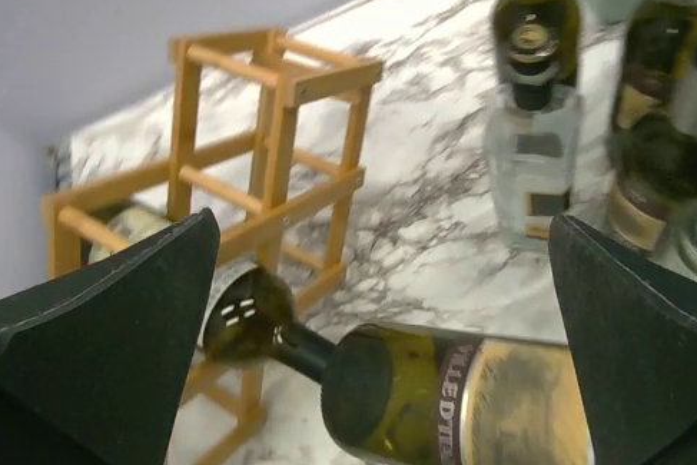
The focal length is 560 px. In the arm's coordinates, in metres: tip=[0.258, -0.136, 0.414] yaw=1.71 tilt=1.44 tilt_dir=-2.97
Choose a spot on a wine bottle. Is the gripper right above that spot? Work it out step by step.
Wine bottle: pixel (462, 408)
Where the gripper would land: (448, 347)
Gap right in the image ~ 0.006 m
Gap up in the image ~ -0.028 m
Image right, in the arm's axes = (cos(yaw), sin(yaw)) = (cos(1.71), sin(1.71)) = (-0.139, 0.990)
Image up, in the arm's axes = (-sin(yaw), cos(yaw)) = (-0.990, -0.139)
Move = gap right * image right + gap up * image up = 0.006 * (-0.139, 0.990) + (-0.028) * (-0.990, -0.139) = (0.027, 0.010) m
New position = tip + move = (0.258, -0.136) + (0.027, 0.010) = (0.285, -0.126) m
Distance to move = sqrt(0.027**2 + 0.010**2) = 0.029 m
Lined up (within 0.02 m)? 0.029 >= 0.02, so no
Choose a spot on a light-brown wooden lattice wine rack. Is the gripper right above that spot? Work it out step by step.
Light-brown wooden lattice wine rack: pixel (291, 83)
Where the gripper would land: (448, 347)
Gap right in the image ~ -0.107 m
Gap up in the image ~ 0.188 m
Image right, in the arm's axes = (cos(yaw), sin(yaw)) = (cos(1.71), sin(1.71)) = (-0.139, 0.990)
Image up, in the arm's axes = (-sin(yaw), cos(yaw)) = (-0.990, -0.139)
Move = gap right * image right + gap up * image up = -0.107 * (-0.139, 0.990) + 0.188 * (-0.990, -0.139) = (-0.171, -0.132) m
New position = tip + move = (0.258, -0.136) + (-0.171, -0.132) = (0.087, -0.268) m
Distance to move = sqrt((-0.171)**2 + (-0.132)**2) = 0.216 m
Lined up (within 0.02 m)? 0.216 >= 0.02, so no
